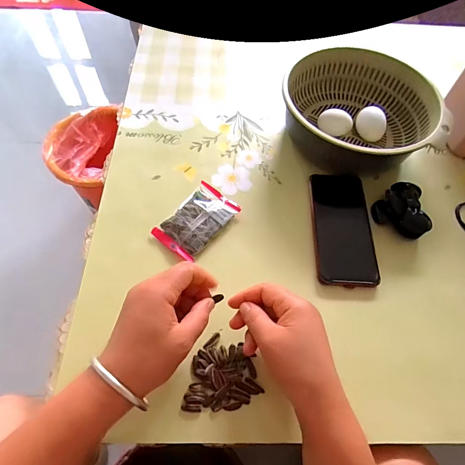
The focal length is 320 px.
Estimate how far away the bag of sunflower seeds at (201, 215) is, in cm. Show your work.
Endpoints: (221, 193), (167, 249)
True span ≈ 10.1 cm
Apparent span = √((221 − 167)² + (249 − 193)²) = 78 px
Distance from the camera = focal length × true span / apparent span = 320 × 10.1 / 78 = 41.4 cm
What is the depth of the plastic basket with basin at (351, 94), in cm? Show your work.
Endpoints: (286, 114), (449, 114)
True span ≈ 25.2 cm
Apparent span = 449 − 286 = 163 px
Distance from the camera = focal length × true span / apparent span = 320 × 25.2 / 163 = 49.5 cm
